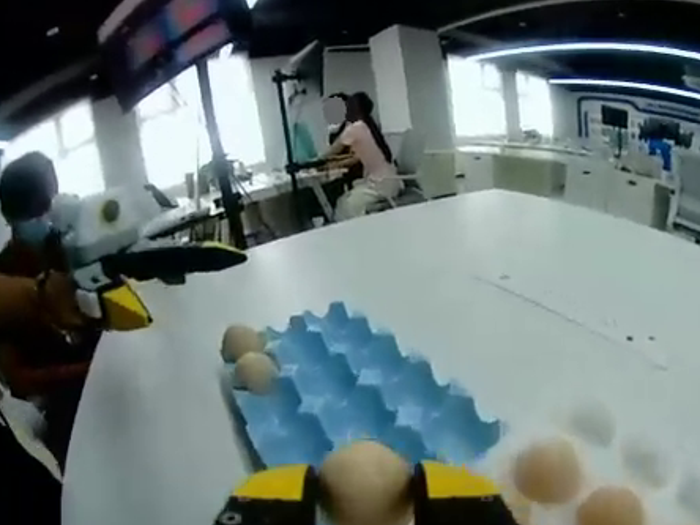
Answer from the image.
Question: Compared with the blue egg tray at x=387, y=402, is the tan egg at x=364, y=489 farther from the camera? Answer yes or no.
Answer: No.

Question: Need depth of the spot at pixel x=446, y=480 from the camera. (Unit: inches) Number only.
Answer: 3.2

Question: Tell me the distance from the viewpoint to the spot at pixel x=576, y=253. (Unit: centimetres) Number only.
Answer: 48.0

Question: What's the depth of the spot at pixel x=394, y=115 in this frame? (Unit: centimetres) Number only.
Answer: 411.8

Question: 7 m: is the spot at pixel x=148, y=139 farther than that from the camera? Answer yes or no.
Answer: No.

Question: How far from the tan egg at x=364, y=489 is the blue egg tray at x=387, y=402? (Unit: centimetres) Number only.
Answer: 13.1

